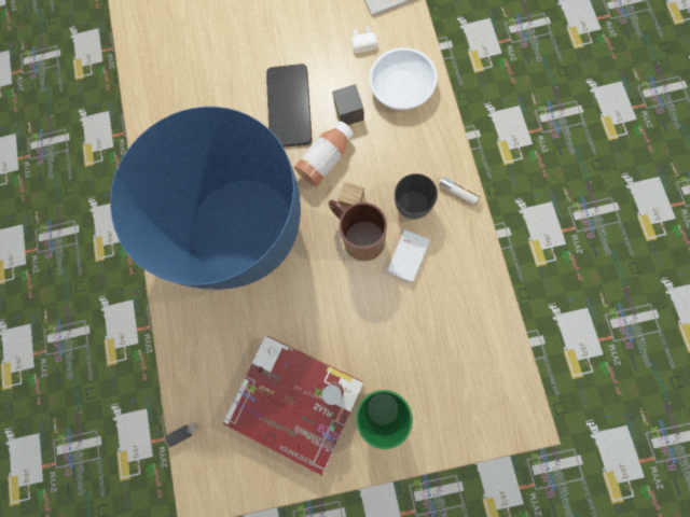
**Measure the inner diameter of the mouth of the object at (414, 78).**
10.0 centimetres

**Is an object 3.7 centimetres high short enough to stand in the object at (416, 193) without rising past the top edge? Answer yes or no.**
yes

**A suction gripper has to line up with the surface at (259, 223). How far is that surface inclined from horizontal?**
0 degrees

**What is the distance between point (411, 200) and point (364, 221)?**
8.0 centimetres

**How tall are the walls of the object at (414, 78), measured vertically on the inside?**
2.5 centimetres

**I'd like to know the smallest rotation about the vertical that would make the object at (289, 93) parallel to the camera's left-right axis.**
86 degrees

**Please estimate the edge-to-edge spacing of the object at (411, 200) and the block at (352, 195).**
4.8 centimetres

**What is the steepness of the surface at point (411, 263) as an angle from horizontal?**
0 degrees

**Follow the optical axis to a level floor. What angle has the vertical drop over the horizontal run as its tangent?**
78 degrees

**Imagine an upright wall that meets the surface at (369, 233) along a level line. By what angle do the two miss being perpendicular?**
0 degrees

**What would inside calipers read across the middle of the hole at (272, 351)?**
1.3 centimetres

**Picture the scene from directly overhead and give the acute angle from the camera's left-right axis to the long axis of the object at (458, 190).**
32 degrees

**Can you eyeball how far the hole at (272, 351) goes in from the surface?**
0.5 centimetres

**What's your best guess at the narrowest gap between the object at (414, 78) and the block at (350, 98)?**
2.3 centimetres

